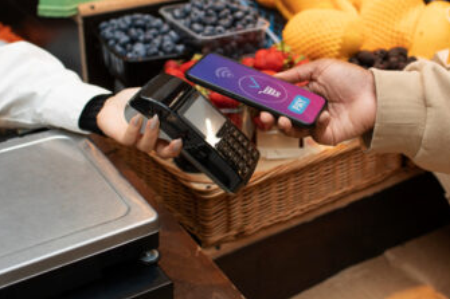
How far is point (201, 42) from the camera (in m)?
1.885
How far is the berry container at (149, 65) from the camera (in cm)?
179.1
